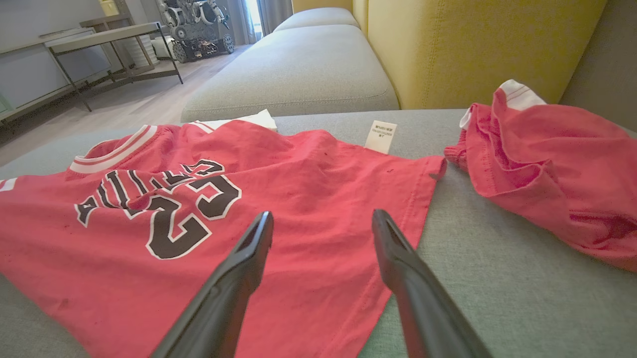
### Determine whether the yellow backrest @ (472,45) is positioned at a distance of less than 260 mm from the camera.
no

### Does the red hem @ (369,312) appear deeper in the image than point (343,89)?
no

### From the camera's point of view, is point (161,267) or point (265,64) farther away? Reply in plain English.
Point (265,64), it's more distant.

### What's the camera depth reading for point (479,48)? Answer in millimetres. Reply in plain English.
I'd estimate 426 mm.

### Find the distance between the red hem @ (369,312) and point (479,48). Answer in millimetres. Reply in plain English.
About 507 mm.

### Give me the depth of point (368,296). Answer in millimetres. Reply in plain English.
The depth is 156 mm.

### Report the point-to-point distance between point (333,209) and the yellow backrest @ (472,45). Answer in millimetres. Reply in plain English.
I'd say 443 mm.

